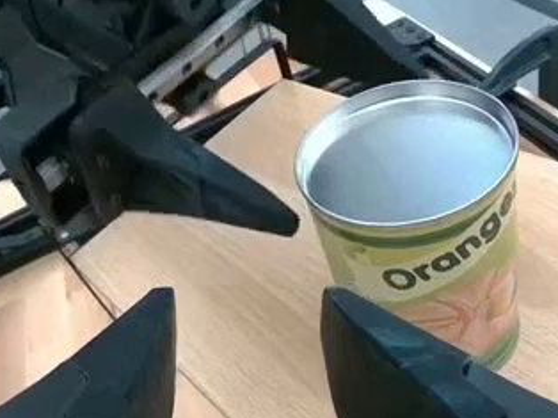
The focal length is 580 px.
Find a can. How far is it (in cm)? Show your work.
Pixel: (409, 153)
Endpoints: (315, 224), (514, 224)
Apparent span = 514 − 315 = 199 px
Physical span ≈ 6.1 cm
Depth = focal length × physical span ÷ apparent span = 580 × 6.1 ÷ 199 = 17.8 cm
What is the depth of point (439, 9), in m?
2.263
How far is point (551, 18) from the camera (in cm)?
198.4
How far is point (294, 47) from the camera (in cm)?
26.9
